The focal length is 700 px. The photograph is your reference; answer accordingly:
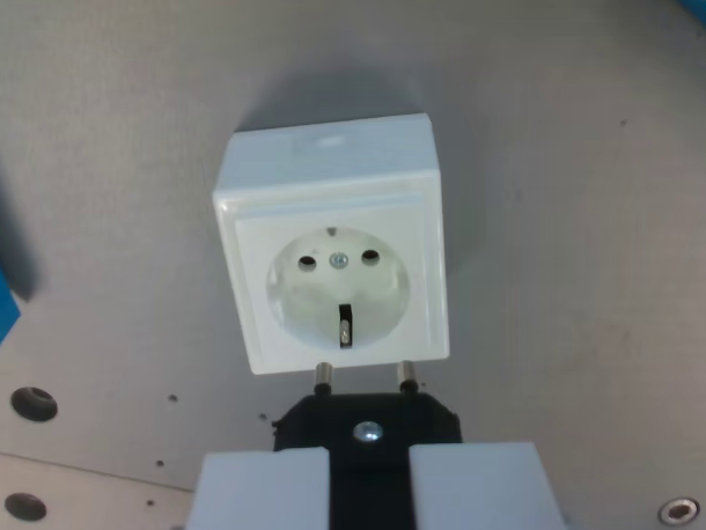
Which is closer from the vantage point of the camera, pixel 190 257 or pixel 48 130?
pixel 48 130

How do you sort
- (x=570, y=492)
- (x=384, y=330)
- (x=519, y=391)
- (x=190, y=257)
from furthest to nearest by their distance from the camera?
(x=570, y=492)
(x=519, y=391)
(x=190, y=257)
(x=384, y=330)

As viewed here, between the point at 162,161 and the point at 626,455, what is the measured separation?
0.714 feet

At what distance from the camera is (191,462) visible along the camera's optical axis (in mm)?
290

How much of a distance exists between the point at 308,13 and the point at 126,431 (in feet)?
0.58

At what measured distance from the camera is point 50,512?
12.04 inches

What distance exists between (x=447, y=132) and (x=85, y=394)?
17.0cm

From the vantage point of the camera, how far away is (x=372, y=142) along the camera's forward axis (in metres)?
0.20

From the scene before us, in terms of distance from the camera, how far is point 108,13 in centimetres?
20.5

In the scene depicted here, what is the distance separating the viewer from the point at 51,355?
264 mm

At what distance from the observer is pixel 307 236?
20.0cm

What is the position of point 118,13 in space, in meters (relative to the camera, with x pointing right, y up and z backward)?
(-0.068, 0.073, -0.205)

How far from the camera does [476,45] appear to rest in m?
0.21

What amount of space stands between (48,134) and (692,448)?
271mm

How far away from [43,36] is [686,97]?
0.639 ft

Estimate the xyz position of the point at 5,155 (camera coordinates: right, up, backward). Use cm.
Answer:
(-11.0, 3.5, -22.5)

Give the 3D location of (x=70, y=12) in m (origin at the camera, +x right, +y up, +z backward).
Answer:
(-0.081, 0.073, -0.204)

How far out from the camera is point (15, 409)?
27.7cm

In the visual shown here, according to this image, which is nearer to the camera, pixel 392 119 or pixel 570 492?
pixel 392 119

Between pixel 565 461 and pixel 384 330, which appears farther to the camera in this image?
pixel 565 461

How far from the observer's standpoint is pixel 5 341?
26.0cm

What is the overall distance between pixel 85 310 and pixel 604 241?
18.5 centimetres

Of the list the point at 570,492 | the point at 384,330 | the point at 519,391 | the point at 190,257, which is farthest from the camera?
the point at 570,492
